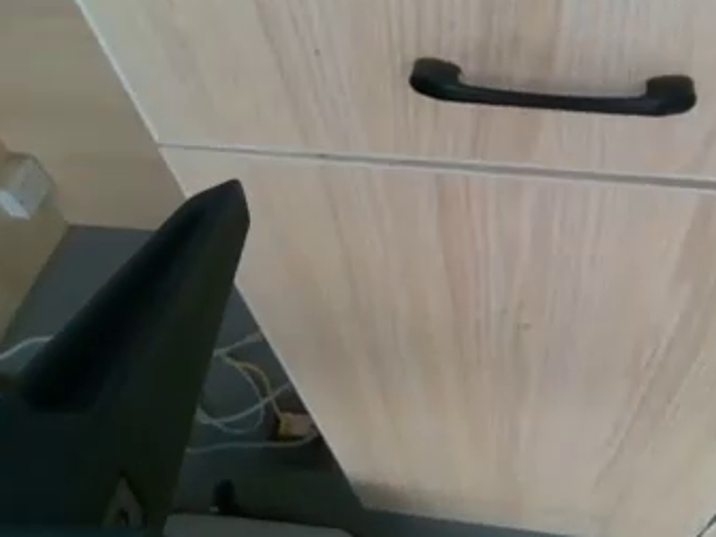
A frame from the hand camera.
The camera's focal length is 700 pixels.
From the viewpoint of this photo, the point at [571, 191] is 15.4 in away.
Between the point at [300, 41] and the point at [640, 516], the one closer to the camera is the point at [300, 41].
The distance separating the point at [640, 516] and the point at [576, 131] is roughly 29.4 in.
In this image, the depth of the point at [576, 131] is roughly 13.6 in.
For the point at [43, 369] versus the point at [216, 503], closer to the camera is the point at [43, 369].
From the lens, the point at [539, 499] is about 37.0 in away.
